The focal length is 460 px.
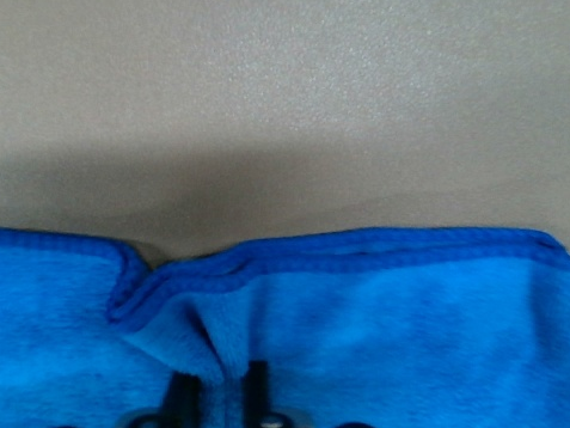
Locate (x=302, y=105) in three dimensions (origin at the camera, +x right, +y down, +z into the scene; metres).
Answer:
(0.005, -0.032, 0.140)

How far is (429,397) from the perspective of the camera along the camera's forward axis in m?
0.147

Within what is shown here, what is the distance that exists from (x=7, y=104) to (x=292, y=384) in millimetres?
122

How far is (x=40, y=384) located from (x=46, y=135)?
0.254ft

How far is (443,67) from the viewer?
0.459ft

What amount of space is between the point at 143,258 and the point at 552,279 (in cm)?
12.5

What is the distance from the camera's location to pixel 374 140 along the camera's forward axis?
0.143 m

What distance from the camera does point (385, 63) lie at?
5.47 inches

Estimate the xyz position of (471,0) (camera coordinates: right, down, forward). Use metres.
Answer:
(0.053, -0.061, 0.137)

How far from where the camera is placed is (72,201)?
0.141 m

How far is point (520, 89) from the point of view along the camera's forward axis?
0.142m

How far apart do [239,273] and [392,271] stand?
0.046m

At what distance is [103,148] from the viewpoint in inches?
5.46

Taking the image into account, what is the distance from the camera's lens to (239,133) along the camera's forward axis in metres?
0.140

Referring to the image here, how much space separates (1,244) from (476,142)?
0.147 m

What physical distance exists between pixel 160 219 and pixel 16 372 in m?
0.065

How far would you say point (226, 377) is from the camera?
0.134 m

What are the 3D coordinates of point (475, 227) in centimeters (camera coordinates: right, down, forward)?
(5.9, 0.4, 14.8)
